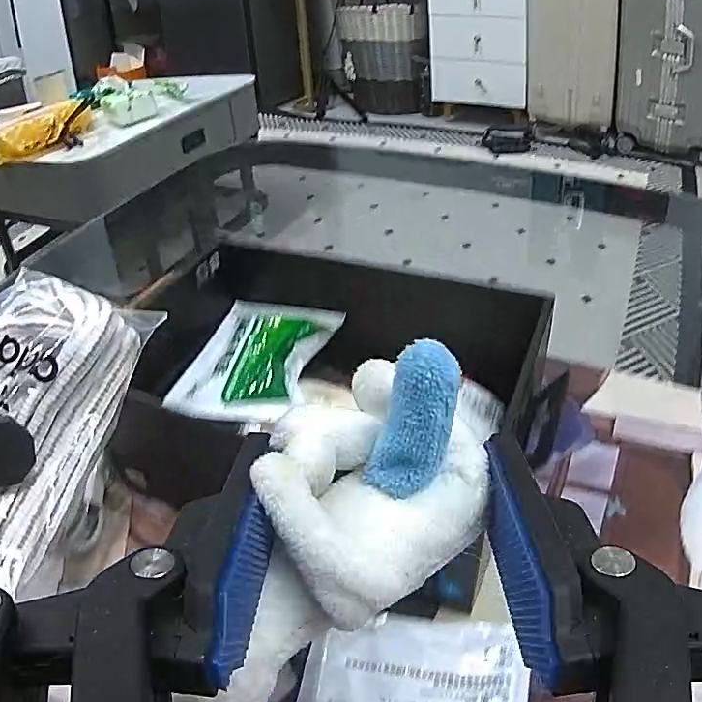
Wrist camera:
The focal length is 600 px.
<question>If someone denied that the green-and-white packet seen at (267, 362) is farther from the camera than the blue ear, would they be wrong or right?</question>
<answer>wrong</answer>
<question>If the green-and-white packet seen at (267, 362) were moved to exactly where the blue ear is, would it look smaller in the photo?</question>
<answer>no</answer>
